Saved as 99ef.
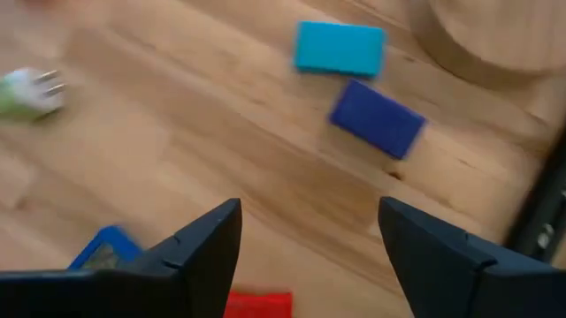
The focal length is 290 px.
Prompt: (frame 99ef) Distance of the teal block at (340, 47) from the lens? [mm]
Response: Roughly 202 mm.

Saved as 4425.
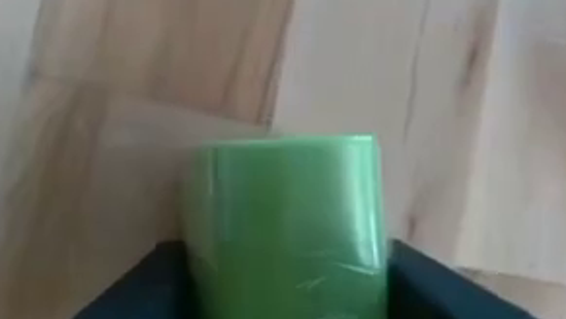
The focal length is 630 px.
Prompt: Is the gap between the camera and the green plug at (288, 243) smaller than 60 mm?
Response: No.

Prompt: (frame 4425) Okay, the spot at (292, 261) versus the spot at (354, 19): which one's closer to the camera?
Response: The spot at (292, 261).

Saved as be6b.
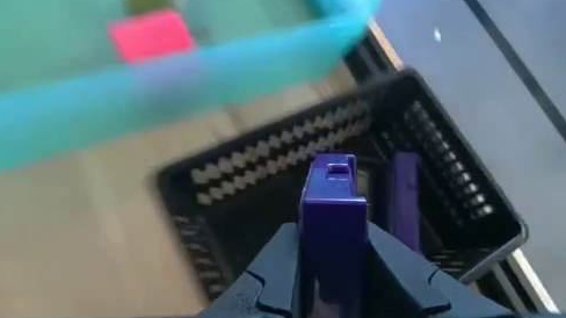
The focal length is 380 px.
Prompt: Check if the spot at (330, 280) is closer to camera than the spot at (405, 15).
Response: Yes.

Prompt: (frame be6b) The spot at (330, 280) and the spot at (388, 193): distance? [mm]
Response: Roughly 132 mm.

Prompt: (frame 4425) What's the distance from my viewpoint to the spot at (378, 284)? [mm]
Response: Roughly 91 mm.

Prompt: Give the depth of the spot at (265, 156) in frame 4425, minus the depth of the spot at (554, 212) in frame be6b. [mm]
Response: -1046 mm.

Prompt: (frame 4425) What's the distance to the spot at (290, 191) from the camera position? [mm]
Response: Roughly 87 mm.

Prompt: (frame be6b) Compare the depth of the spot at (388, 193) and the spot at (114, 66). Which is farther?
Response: The spot at (114, 66).

